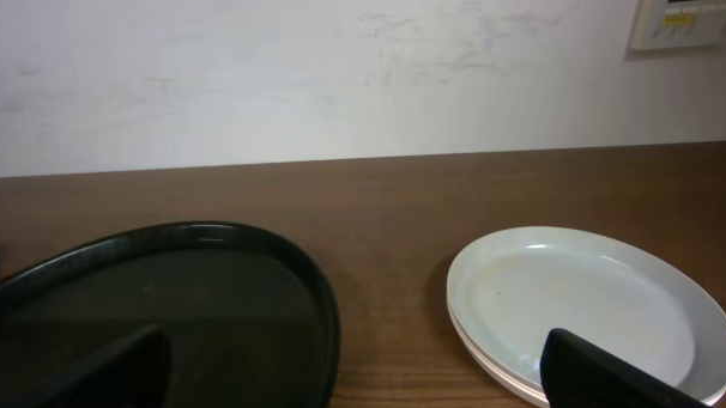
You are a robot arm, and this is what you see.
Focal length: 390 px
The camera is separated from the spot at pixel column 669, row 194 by 0.468 m.
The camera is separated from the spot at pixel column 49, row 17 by 0.548 m.
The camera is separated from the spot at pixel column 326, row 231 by 0.446 m.
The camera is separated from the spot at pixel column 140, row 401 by 0.082 m.
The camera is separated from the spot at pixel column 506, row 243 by 0.370 m.
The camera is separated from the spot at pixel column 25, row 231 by 0.494 m.
